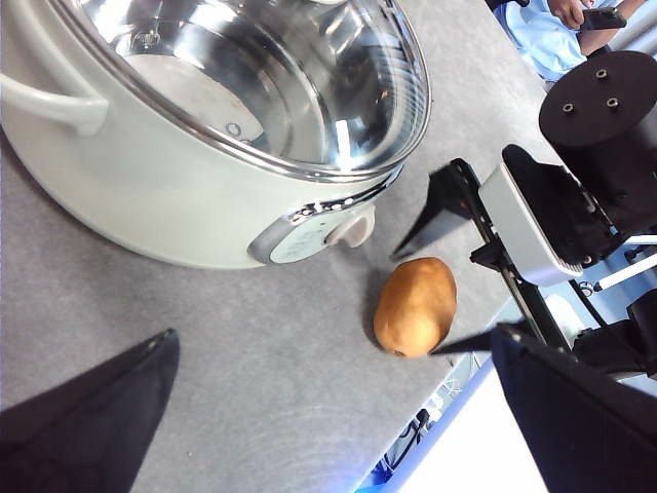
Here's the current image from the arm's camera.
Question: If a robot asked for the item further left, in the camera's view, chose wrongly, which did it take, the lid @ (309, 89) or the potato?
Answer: the potato

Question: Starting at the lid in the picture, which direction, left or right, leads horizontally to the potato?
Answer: right

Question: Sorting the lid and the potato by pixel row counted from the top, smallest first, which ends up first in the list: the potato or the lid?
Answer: the lid

